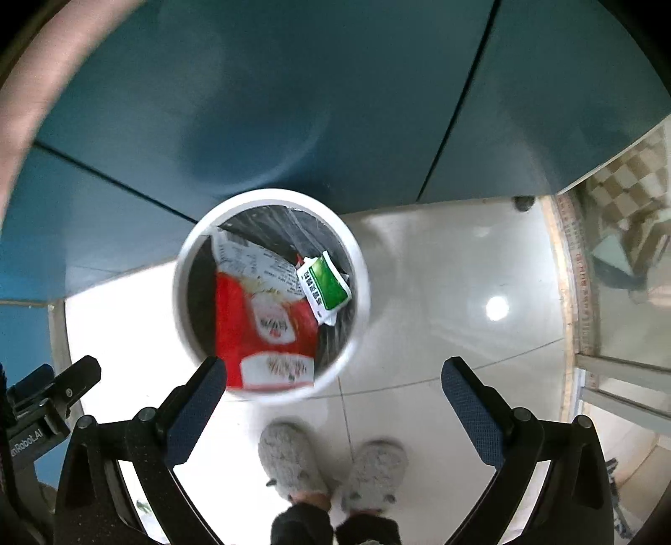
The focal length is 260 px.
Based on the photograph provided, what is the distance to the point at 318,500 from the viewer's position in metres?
0.443

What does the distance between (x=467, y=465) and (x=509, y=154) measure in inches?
26.46

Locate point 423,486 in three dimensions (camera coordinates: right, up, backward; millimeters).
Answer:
(228, -509, -475)

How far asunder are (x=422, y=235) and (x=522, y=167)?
0.272 meters

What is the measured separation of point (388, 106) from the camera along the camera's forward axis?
172 mm

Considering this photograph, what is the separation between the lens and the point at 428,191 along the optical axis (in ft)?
1.231

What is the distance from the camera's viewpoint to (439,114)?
0.592ft

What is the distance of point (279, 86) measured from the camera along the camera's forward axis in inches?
5.40

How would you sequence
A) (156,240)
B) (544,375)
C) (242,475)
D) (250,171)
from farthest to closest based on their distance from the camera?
1. (242,475)
2. (544,375)
3. (156,240)
4. (250,171)

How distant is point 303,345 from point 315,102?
0.815 ft

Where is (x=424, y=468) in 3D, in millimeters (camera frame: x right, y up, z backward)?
(221, -444, -481)

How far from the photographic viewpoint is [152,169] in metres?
0.187

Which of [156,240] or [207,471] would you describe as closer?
[156,240]

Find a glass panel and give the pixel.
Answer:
[620,302]

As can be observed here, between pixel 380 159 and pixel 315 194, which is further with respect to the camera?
pixel 315 194

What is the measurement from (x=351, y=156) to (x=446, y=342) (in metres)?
0.425

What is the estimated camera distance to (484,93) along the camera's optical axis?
0.142 meters

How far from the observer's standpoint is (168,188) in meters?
0.234
